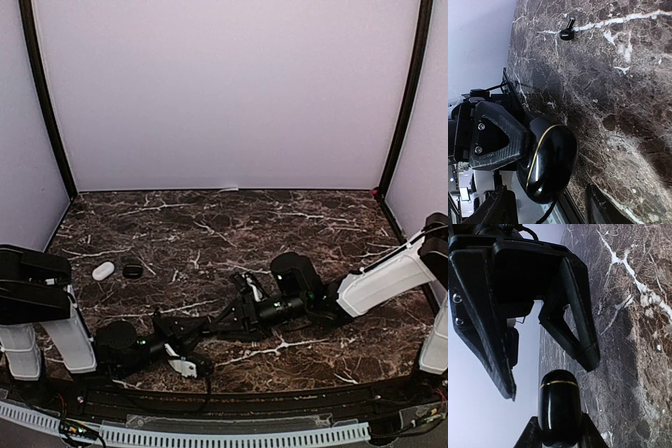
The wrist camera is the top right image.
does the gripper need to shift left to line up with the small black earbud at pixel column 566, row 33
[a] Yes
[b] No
[b] No
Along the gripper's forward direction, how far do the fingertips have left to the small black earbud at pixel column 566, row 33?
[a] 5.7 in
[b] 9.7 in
[a] 5.7 in
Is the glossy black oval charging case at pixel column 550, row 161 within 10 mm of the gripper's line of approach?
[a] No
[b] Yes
[a] No
